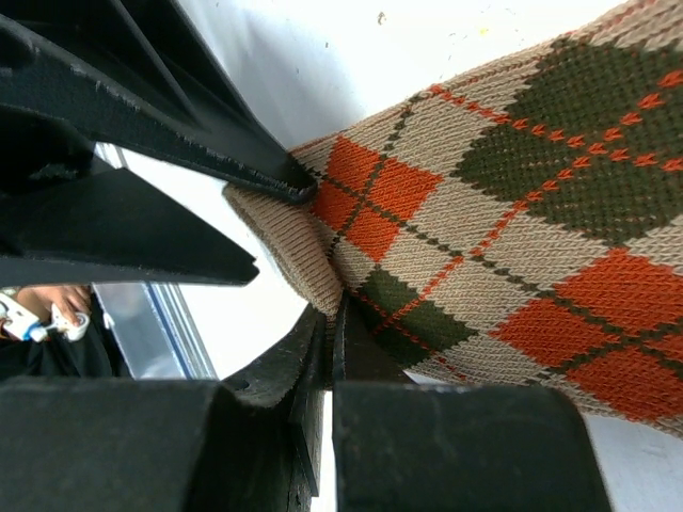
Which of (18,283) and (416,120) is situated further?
(18,283)

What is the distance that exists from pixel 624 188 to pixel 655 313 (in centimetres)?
2.2

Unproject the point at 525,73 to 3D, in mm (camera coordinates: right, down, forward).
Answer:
(32, -33, 76)

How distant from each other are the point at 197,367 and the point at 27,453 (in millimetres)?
363

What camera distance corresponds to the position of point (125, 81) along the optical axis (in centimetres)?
10.7

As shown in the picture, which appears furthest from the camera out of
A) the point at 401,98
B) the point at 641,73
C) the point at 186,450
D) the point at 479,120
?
the point at 401,98

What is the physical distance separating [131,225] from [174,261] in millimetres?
19

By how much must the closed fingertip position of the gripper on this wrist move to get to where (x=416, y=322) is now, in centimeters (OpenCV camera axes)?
(2.3, 0.0, -3.6)

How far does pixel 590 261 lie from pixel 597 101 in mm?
28

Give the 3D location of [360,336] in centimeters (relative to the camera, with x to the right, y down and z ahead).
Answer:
(0.2, 2.0, 10.4)

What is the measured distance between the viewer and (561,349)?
0.086 metres

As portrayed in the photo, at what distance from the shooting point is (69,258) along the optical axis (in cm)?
11.9

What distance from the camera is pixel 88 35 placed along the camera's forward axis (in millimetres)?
110

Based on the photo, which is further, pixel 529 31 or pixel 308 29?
pixel 308 29

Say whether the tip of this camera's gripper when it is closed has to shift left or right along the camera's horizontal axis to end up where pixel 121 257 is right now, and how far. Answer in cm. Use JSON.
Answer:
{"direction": "left", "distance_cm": 6.4}

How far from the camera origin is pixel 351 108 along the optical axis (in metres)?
0.121

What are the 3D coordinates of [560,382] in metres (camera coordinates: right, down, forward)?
(0.045, 0.028, 0.089)

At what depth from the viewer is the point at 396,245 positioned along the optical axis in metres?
0.114

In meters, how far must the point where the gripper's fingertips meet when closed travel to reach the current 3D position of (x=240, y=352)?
0.148

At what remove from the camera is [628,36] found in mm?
63

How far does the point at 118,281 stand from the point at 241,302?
0.365 ft

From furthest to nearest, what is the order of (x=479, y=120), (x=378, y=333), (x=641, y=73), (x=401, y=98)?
1. (x=378, y=333)
2. (x=401, y=98)
3. (x=479, y=120)
4. (x=641, y=73)

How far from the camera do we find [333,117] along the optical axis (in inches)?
5.07

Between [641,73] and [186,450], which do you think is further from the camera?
[641,73]

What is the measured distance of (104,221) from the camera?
132 millimetres

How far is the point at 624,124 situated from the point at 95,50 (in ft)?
0.403

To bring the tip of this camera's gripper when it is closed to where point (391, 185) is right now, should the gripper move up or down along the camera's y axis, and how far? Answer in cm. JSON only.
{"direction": "up", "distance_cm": 3.6}
